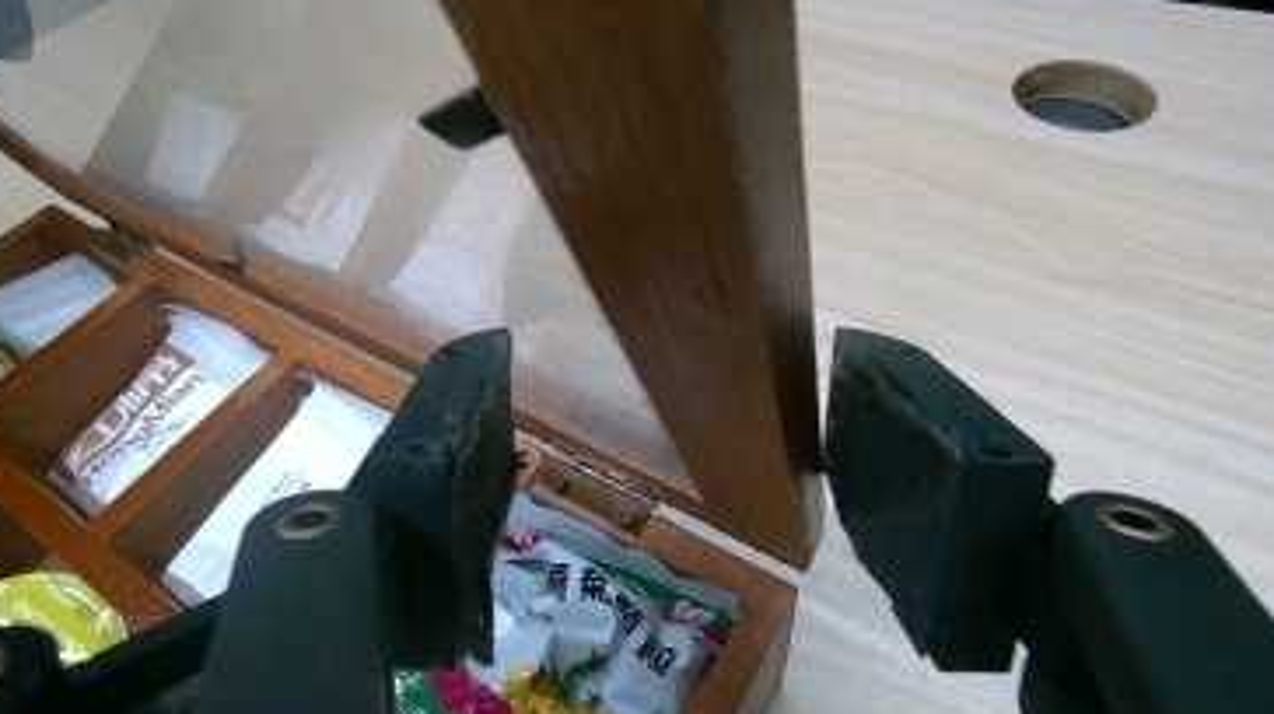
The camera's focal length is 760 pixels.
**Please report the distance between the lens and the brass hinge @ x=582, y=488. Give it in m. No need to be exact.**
0.15 m.

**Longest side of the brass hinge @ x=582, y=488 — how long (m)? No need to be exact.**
0.03 m.

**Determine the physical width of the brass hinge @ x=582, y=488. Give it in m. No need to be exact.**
0.01 m.

